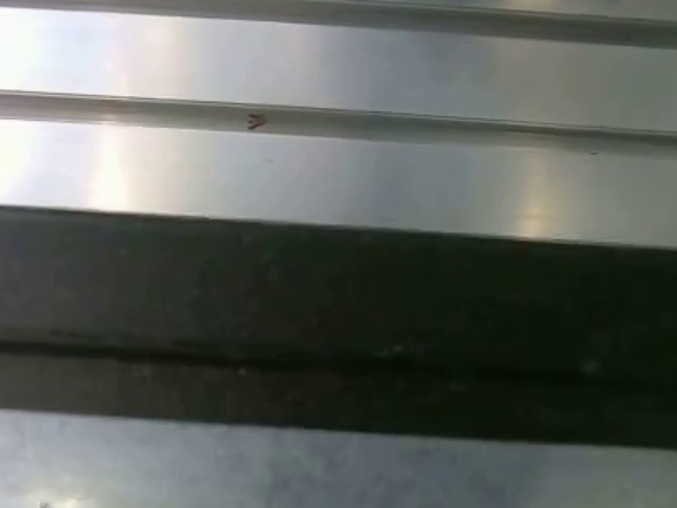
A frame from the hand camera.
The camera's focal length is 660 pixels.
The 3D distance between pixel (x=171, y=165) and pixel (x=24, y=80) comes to 5.8 cm.
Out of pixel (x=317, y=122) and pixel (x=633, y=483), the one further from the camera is pixel (x=317, y=122).
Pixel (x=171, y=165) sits 22.2 cm from the camera.
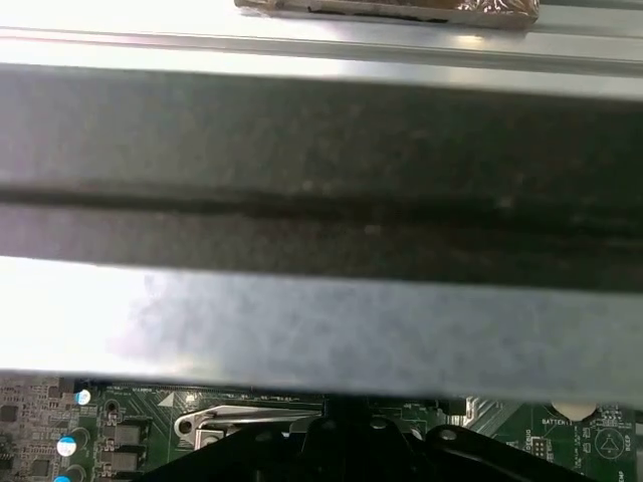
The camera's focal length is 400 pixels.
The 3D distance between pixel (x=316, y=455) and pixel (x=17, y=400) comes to 14.5 cm.
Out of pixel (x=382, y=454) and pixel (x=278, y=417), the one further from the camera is pixel (x=278, y=417).
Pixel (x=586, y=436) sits 16.7 cm from the camera.
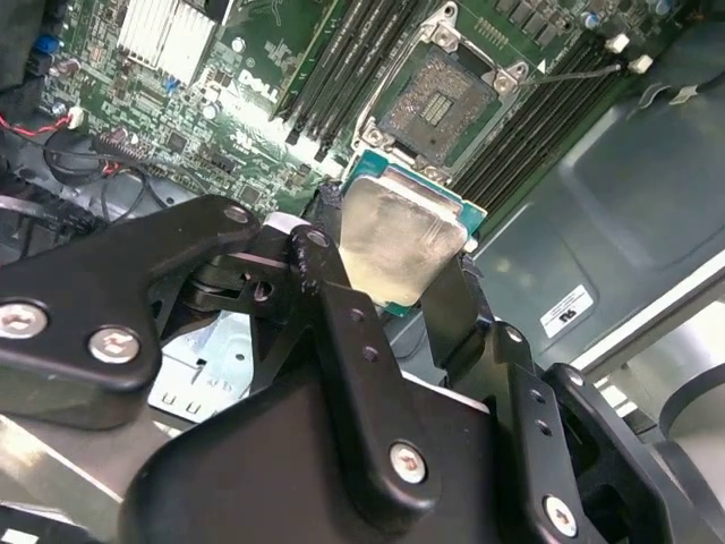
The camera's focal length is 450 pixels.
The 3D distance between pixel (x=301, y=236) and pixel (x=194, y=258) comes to 3.1 cm.
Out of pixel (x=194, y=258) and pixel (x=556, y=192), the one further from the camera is pixel (x=556, y=192).
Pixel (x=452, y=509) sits 6.7 cm from the camera.
